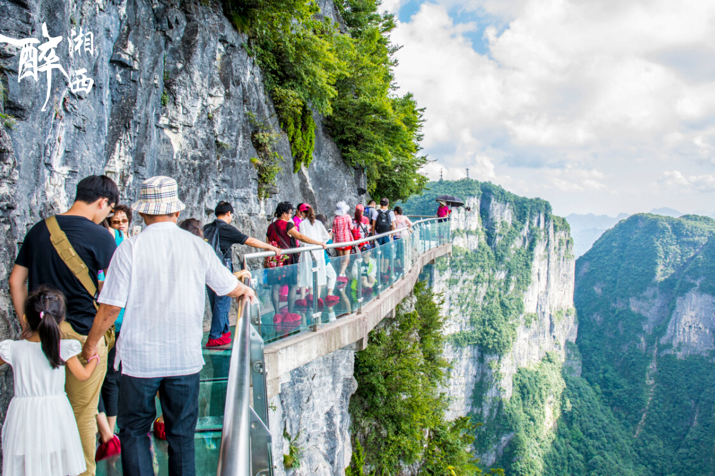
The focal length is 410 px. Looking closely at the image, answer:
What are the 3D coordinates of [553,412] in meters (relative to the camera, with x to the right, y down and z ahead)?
(32.87, 29.04, 66.52)

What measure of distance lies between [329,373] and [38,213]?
517 centimetres

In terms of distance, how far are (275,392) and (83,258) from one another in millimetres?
2987

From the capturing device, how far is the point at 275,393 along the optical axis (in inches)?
200

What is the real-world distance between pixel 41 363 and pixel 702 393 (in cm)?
9981

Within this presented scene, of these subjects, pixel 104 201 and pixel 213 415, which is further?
pixel 213 415

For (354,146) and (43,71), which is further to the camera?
(354,146)

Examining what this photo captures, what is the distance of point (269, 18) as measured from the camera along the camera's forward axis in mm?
9377

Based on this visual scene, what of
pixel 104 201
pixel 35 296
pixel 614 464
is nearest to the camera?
pixel 35 296

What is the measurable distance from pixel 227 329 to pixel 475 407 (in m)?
61.9

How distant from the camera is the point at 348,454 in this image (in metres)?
8.52

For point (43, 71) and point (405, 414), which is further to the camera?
point (405, 414)

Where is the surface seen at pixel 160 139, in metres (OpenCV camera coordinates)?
(-3.49, -1.76, 7.43)

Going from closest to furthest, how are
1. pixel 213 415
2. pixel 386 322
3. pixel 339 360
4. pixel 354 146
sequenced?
1. pixel 213 415
2. pixel 339 360
3. pixel 386 322
4. pixel 354 146

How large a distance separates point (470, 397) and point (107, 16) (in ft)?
209

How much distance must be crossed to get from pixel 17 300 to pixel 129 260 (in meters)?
1.21

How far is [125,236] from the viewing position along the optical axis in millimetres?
4140

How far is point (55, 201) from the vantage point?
4592 millimetres

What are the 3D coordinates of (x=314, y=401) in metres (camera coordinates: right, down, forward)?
(-0.72, 2.85, 7.22)

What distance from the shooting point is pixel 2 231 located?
3.30m

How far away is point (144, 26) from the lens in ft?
22.6

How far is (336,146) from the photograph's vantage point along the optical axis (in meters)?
15.0

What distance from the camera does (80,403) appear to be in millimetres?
2776
